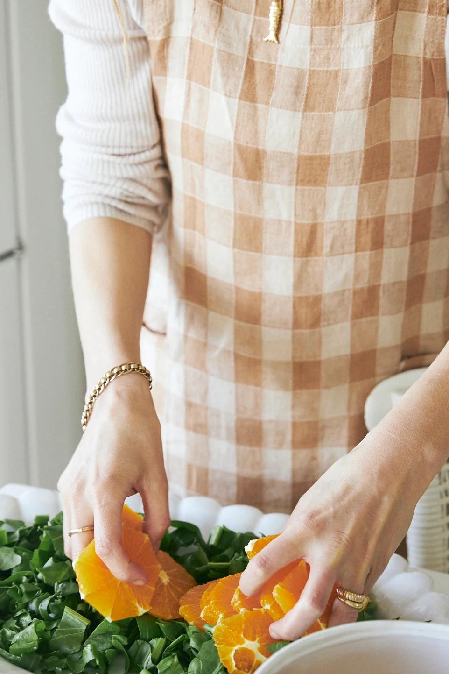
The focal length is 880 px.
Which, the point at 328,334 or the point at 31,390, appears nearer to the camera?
the point at 328,334

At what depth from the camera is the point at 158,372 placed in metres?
1.31

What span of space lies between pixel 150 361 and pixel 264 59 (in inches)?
19.2

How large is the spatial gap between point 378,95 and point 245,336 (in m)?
0.35

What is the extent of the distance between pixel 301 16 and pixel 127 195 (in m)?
0.31

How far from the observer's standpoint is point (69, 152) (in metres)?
1.19

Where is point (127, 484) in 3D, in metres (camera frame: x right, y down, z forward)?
(-0.09, 0.14, 0.85)

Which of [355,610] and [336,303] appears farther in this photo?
[336,303]

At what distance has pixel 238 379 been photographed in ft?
3.93

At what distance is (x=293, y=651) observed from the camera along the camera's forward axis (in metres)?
0.58

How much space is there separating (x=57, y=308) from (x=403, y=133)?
114 centimetres

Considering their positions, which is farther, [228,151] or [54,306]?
[54,306]

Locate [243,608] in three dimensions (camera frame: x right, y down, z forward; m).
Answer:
(0.02, 0.23, 0.74)

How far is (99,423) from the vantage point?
35.7 inches

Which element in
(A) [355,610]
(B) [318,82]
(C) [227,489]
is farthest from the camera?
(C) [227,489]

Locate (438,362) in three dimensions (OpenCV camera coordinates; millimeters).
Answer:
(208, 25, 850)

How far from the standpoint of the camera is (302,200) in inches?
43.0

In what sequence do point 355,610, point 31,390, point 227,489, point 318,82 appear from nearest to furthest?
point 355,610, point 318,82, point 227,489, point 31,390

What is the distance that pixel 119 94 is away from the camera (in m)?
1.13

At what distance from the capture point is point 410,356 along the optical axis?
1.22 metres

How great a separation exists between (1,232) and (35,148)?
198mm

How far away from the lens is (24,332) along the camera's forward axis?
6.35ft

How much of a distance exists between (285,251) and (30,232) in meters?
0.94
